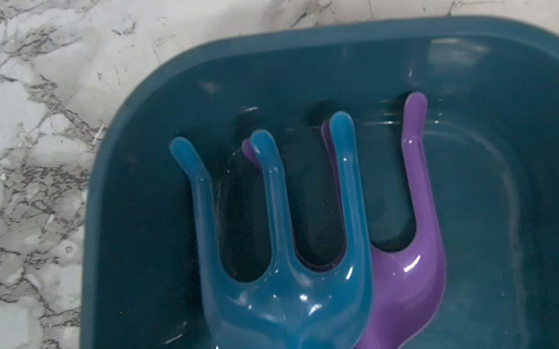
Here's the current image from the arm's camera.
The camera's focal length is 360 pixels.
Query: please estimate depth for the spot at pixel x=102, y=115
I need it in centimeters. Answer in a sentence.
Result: The camera sees the spot at pixel x=102, y=115 at a depth of 20.4 centimeters.
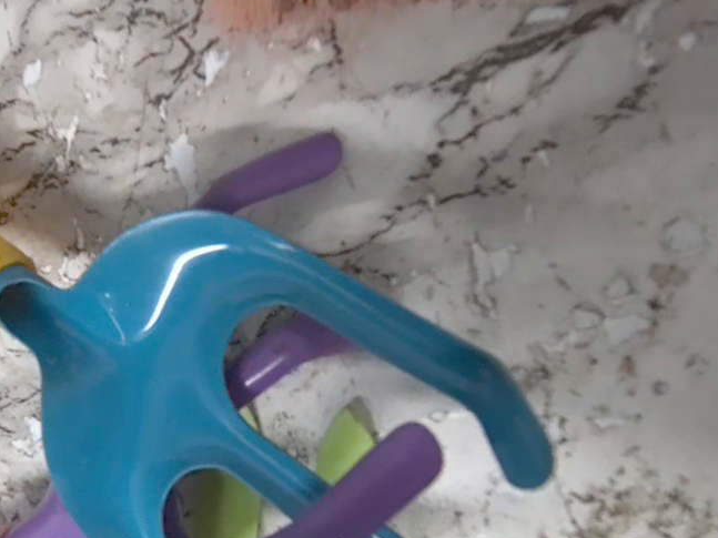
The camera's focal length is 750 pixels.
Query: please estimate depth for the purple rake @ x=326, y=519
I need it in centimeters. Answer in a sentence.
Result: The camera sees the purple rake @ x=326, y=519 at a depth of 11.0 centimeters.
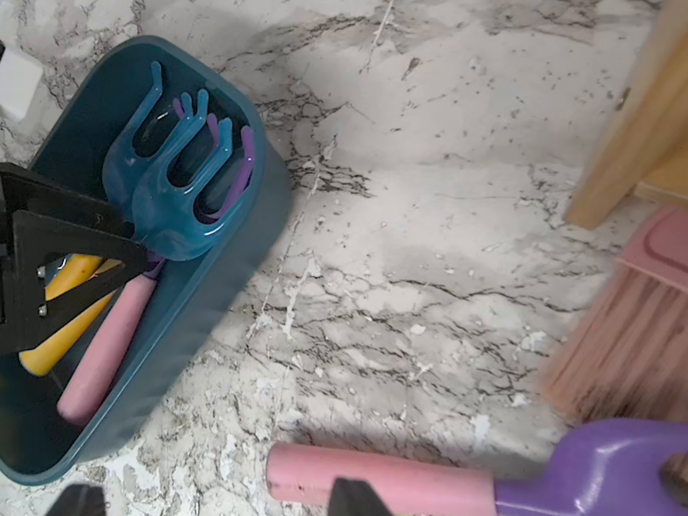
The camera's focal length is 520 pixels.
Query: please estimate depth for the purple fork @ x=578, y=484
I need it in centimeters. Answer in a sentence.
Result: The camera sees the purple fork @ x=578, y=484 at a depth of 23.0 centimeters.
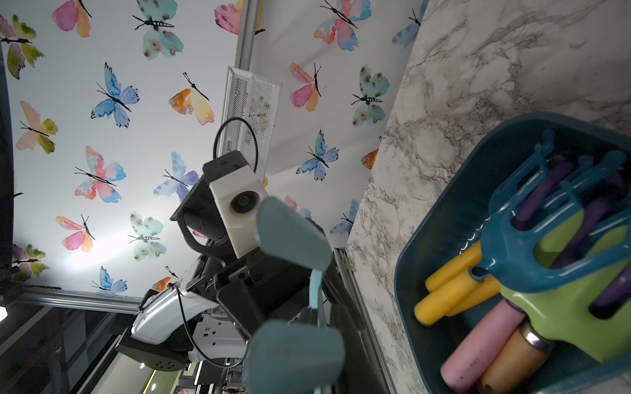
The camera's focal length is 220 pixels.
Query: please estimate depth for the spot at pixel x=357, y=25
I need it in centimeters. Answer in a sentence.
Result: The camera sees the spot at pixel x=357, y=25 at a depth of 56.1 centimeters.
